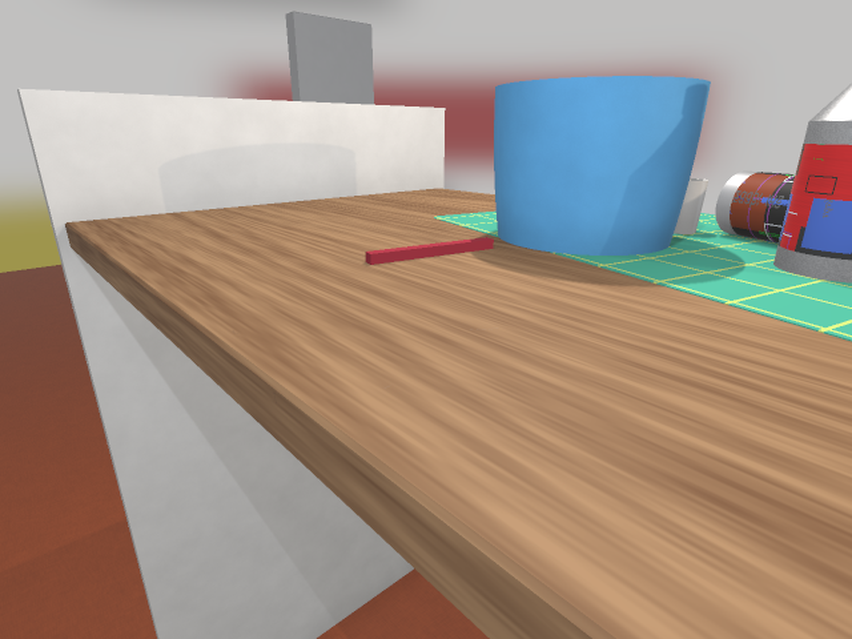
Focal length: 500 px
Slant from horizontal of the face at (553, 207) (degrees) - 84°
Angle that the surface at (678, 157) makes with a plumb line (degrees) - 3°
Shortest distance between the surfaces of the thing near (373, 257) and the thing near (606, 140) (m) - 0.02 metres
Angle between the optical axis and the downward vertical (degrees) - 70°
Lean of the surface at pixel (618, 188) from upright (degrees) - 5°
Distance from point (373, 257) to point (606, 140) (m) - 0.19 metres
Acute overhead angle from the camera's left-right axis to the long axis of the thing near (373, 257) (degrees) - 30°
